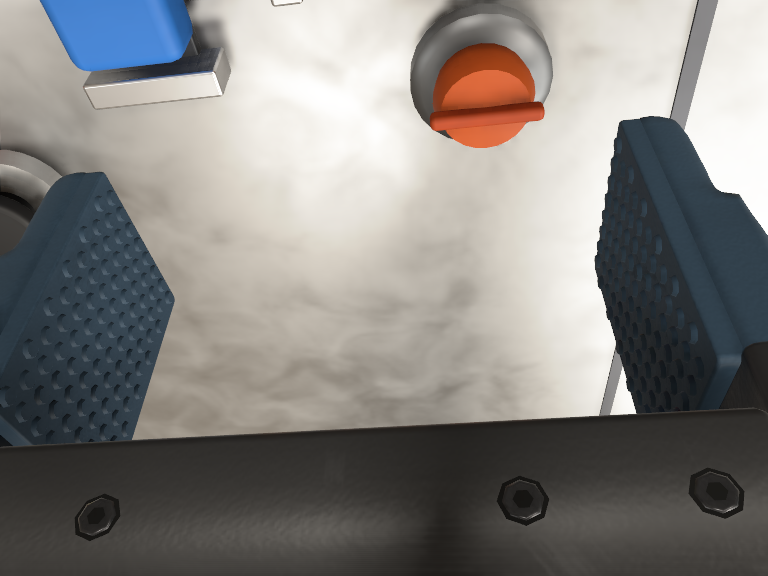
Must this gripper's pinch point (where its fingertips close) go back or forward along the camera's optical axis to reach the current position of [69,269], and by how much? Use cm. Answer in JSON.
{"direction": "back", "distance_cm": 2.4}

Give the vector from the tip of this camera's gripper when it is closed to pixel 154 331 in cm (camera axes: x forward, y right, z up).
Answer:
(0.5, -4.5, -2.3)

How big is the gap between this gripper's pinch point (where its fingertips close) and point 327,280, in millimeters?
375

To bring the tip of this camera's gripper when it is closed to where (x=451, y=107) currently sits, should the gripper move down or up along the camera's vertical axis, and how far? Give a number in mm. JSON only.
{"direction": "up", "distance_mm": 82}

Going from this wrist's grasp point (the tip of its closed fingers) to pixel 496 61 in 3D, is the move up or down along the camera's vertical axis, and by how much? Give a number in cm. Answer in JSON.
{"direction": "up", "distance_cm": 10.2}

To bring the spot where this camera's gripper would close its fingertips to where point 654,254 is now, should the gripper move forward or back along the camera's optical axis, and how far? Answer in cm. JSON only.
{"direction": "back", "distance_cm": 3.3}

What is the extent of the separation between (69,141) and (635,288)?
399mm

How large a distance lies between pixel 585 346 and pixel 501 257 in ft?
0.466

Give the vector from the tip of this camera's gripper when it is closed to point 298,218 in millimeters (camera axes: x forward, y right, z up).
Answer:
(325, -57, 36)

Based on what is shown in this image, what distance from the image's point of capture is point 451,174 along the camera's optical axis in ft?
1.392

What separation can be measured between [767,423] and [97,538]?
6.8 cm

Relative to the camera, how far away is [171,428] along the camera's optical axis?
681mm

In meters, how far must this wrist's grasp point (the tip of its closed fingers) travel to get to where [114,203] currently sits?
0.049

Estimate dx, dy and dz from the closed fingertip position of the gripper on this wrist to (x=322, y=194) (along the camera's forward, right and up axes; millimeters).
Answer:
(308, -39, 51)

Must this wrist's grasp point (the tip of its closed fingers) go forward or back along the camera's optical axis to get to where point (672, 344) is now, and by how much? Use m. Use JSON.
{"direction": "back", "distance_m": 0.039}

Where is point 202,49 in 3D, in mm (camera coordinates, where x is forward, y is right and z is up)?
(359, -102, 134)

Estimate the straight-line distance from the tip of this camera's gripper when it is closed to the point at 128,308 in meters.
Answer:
0.050

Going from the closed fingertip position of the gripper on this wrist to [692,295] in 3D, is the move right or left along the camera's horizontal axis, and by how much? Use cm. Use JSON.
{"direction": "right", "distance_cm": 4.4}

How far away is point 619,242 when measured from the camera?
0.385 ft

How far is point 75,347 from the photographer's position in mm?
108
